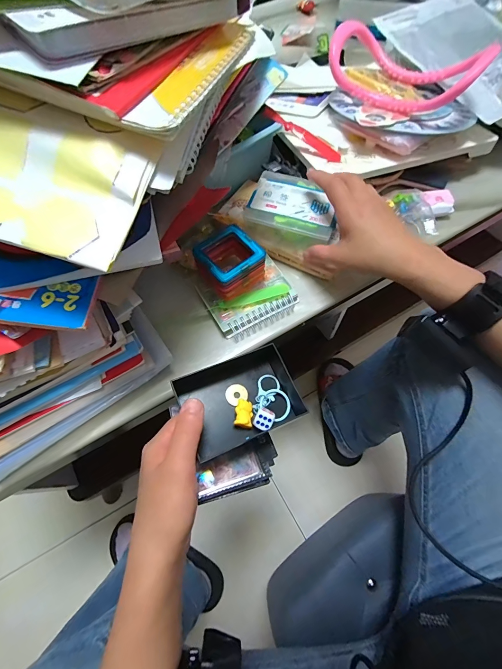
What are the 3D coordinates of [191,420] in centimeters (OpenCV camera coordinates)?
(-4.7, 6.7, 24.5)

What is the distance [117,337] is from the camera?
1.016 ft

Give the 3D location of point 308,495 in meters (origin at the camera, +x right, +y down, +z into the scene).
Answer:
(0.130, 0.366, 0.717)

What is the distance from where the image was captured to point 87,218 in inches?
7.92

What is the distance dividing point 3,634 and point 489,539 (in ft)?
3.051

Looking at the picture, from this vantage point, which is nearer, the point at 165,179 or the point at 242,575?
the point at 165,179

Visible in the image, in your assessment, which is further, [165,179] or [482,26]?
[482,26]

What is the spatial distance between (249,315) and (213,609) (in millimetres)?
617

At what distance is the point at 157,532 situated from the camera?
0.716ft

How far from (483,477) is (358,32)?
598 millimetres

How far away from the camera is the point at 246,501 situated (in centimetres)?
70.8

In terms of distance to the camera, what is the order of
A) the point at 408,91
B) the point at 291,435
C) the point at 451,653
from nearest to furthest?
the point at 451,653, the point at 408,91, the point at 291,435

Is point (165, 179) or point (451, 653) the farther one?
point (451, 653)

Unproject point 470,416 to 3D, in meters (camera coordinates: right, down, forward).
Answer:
(0.235, 0.089, 0.344)

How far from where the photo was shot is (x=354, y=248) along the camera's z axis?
1.098 ft

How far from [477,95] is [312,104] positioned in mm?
226

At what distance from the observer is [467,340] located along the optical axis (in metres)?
0.324

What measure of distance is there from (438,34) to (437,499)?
26.89 inches

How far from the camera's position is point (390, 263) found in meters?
0.322

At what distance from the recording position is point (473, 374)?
1.125 feet

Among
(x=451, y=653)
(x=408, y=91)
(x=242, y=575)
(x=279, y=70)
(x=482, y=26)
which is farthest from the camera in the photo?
(x=242, y=575)

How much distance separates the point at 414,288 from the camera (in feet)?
1.063

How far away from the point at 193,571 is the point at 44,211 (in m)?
0.639
